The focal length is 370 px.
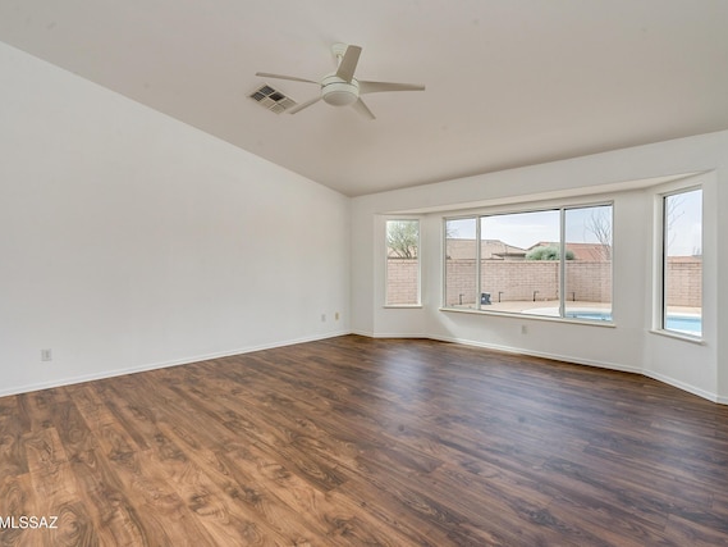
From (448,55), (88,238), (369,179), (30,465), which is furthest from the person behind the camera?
(369,179)

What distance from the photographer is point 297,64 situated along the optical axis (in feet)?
11.1

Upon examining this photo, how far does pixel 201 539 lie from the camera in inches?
68.3

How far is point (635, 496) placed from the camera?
211cm

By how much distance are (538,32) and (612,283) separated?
11.2 ft

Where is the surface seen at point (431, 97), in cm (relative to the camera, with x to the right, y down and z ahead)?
(65, -168, 354)

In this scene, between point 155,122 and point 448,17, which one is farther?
point 155,122

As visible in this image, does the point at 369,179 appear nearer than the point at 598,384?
No

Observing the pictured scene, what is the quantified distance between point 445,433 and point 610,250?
352 centimetres

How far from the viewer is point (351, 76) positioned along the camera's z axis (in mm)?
2662

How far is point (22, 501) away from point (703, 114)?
5.72 m

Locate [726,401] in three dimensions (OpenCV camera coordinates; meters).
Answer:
(3.39, 1.20, 3.52)

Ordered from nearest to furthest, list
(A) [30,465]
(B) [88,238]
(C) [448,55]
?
(A) [30,465] < (C) [448,55] < (B) [88,238]

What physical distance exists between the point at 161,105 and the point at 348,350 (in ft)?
13.4

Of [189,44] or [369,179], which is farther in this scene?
[369,179]

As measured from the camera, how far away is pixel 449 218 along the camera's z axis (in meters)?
6.30

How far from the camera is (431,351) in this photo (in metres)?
5.54

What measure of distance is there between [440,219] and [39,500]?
18.9ft

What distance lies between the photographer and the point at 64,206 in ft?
12.9

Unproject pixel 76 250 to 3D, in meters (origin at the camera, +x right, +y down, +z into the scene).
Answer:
(-3.17, -0.25, 3.99)

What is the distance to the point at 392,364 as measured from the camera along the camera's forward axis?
4.84 m

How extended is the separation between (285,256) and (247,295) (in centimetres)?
91

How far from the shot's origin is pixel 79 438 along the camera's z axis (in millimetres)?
2734
